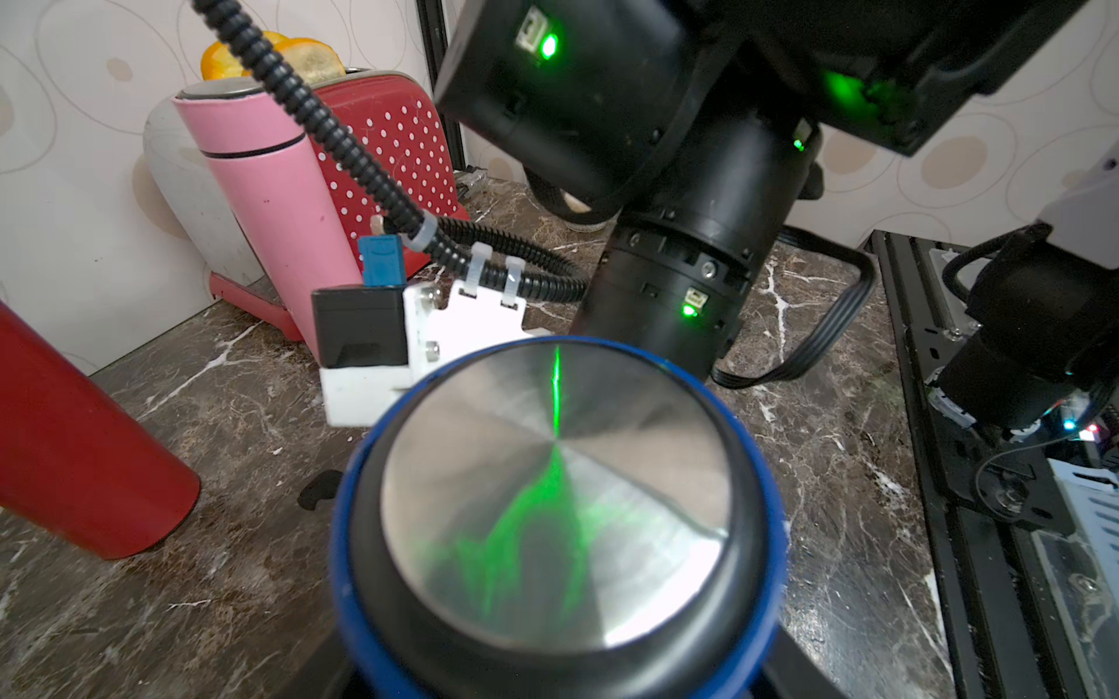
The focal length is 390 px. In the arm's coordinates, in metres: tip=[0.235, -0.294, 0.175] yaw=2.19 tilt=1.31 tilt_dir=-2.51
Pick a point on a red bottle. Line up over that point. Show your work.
Red bottle: at (91, 479)
Spot straight below the gripper: below the picture
Gap right in the picture ≈ -0.280 m
Gap up in the picture ≈ 0.086 m
Picture right, in the arm's axes = (cos(yaw), sin(yaw)) = (cos(2.19), sin(2.19)) = (-0.580, 0.814)
Picture up, in the arm's axes = (-sin(yaw), cos(yaw)) = (-0.814, -0.580)
Move = gap right * picture right + gap up * picture up = -0.280 * (-0.580, 0.814) + 0.086 * (-0.814, -0.580) = (0.092, -0.278) m
Goal = tip + move = (0.235, -0.294) + (0.092, -0.278) = (0.327, -0.572) m
Length of the move = sqrt(0.092^2 + (-0.278)^2) = 0.293 m
Lined up already (within 0.02 m)? 0.293 >= 0.02, so no
